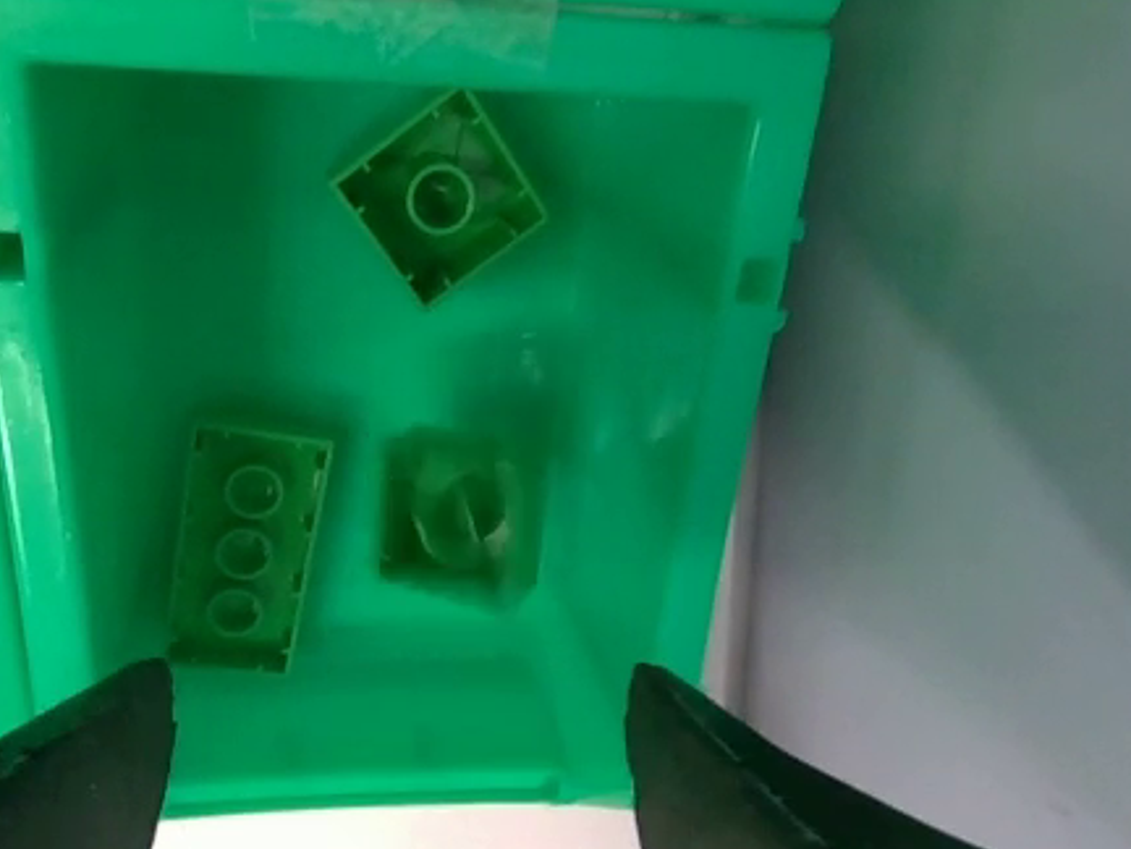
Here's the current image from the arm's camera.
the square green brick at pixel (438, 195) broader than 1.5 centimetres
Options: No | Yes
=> Yes
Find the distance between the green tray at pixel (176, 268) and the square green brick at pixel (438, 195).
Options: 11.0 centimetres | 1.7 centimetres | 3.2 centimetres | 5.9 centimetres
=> 5.9 centimetres
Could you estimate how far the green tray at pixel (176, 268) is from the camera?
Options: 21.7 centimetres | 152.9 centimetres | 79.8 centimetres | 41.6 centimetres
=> 21.7 centimetres
